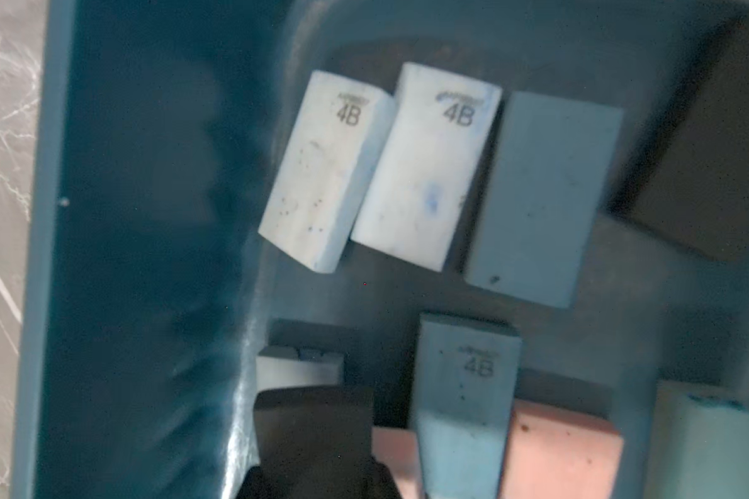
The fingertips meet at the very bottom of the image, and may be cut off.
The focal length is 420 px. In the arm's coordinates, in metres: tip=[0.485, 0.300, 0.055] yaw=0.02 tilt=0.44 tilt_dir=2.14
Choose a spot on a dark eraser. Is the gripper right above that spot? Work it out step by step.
Dark eraser: pixel (312, 434)
Where the gripper would land: (322, 489)
Offset right in the image ≈ -0.001 m
Offset up in the image ≈ 0.015 m
Image right, in the arm's axes = (cos(yaw), sin(yaw)) = (cos(0.02), sin(0.02)) = (1.000, 0.020)
Image up, in the arm's axes = (-sin(yaw), cos(yaw)) = (-0.020, 1.000)
Move = offset right · image right + offset up · image up = -0.001 · (1.000, 0.020) + 0.015 · (-0.020, 1.000) = (-0.001, 0.015) m
New position = tip + move = (0.485, 0.300) + (-0.001, 0.015) = (0.484, 0.315) m
Length of the move = √((-0.001)² + 0.015²) = 0.015 m
Lined up (within 0.02 m)? 0.015 < 0.02, so yes
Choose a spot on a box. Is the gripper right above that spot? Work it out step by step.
Box: pixel (121, 140)
Where the gripper would land: (322, 489)
Offset right in the image ≈ -0.034 m
Offset up in the image ≈ 0.070 m
Image right, in the arm's axes = (cos(yaw), sin(yaw)) = (cos(0.02), sin(0.02)) = (1.000, 0.020)
Image up, in the arm's axes = (-sin(yaw), cos(yaw)) = (-0.020, 1.000)
Move = offset right · image right + offset up · image up = -0.034 · (1.000, 0.020) + 0.070 · (-0.020, 1.000) = (-0.035, 0.069) m
New position = tip + move = (0.485, 0.300) + (-0.035, 0.069) = (0.450, 0.369) m
Length of the move = √((-0.035)² + 0.069²) = 0.077 m
Lined up (within 0.02 m)? 0.077 ≥ 0.02, so no
